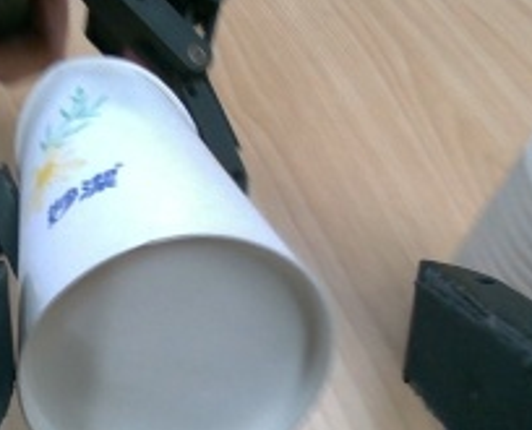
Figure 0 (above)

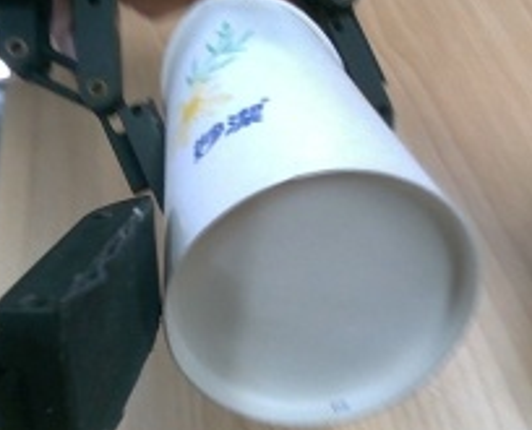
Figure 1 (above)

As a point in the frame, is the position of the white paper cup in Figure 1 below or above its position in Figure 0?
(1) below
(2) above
2
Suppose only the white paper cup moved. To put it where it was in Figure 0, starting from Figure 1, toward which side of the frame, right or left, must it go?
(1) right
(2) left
2
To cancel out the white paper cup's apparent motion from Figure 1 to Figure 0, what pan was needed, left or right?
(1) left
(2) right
1
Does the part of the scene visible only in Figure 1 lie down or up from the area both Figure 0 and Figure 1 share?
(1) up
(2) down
2
